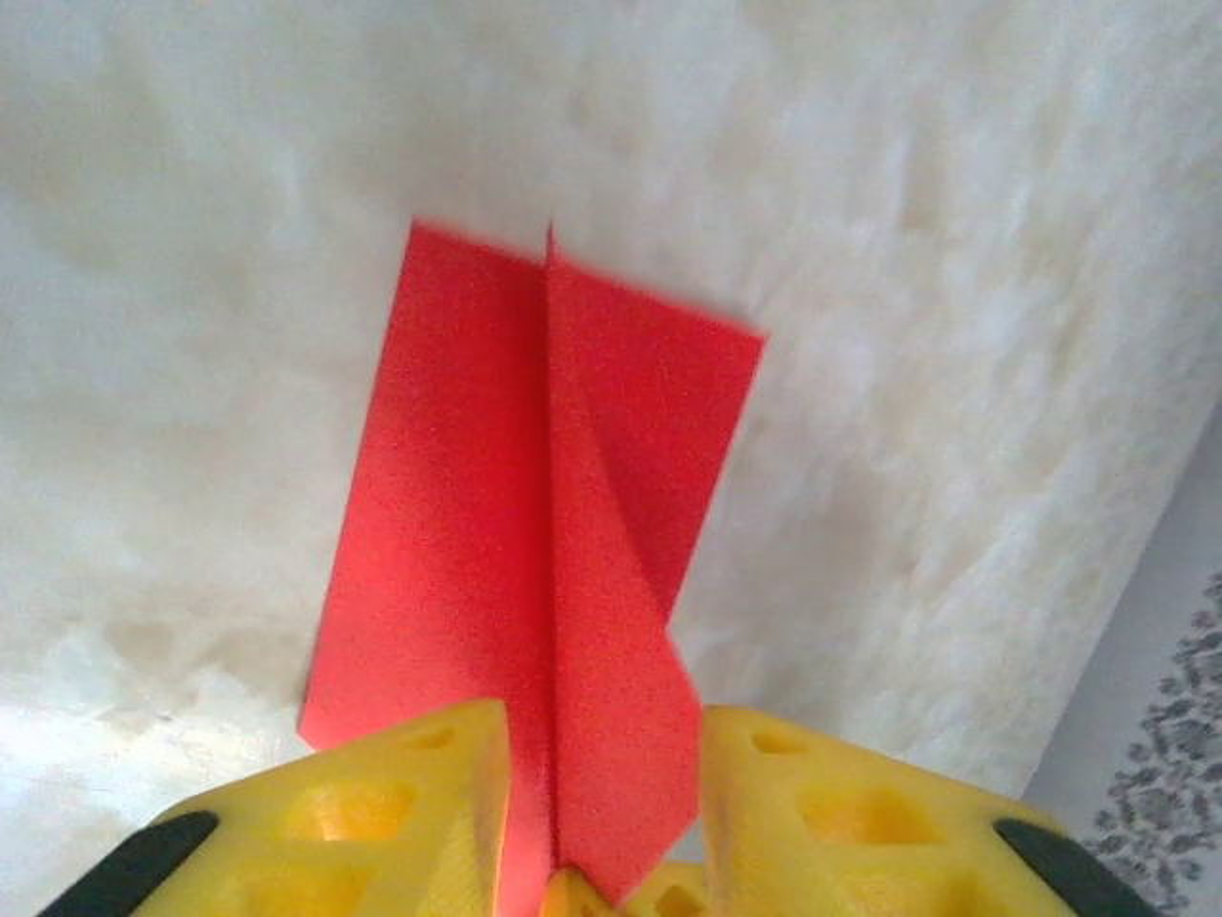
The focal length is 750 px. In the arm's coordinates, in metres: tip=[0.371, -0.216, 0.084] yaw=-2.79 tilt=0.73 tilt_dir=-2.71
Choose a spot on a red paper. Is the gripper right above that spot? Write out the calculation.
Red paper: pixel (554, 409)
Spot straight below the gripper: (362, 542)
Offset right in the picture ≈ 0.043 m
Offset up in the picture ≈ 0.017 m
Picture right, in the arm's axes = (cos(yaw), sin(yaw)) = (cos(-2.79), sin(-2.79)) = (-0.939, -0.344)
Picture up, in the arm's axes = (-sin(yaw), cos(yaw)) = (0.344, -0.939)
Move = offset right × picture right + offset up × picture up = 0.043 × (-0.939, -0.344) + 0.017 × (0.344, -0.939) = (-0.035, -0.031) m
Target = tip + move = (0.371, -0.216) + (-0.035, -0.031) = (0.336, -0.247) m
Distance to move = √((-0.035)² + (-0.031)²) = 0.047 m
Lined up (within 0.02 m)? 0.047 ≥ 0.02, so no
